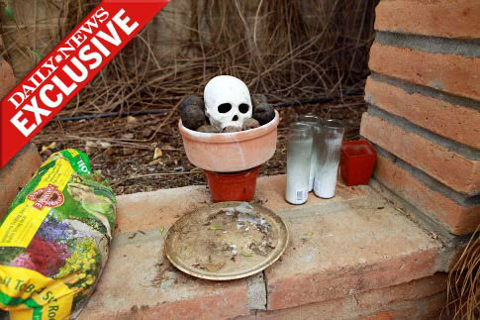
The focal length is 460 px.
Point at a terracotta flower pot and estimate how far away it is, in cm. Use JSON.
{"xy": [231, 148], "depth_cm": 109.4}
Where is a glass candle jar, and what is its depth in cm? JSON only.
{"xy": [298, 162], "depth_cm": 117.4}
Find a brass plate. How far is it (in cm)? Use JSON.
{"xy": [226, 241], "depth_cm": 106.1}
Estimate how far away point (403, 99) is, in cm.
116.3
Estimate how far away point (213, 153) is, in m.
1.10
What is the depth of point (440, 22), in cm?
102.2
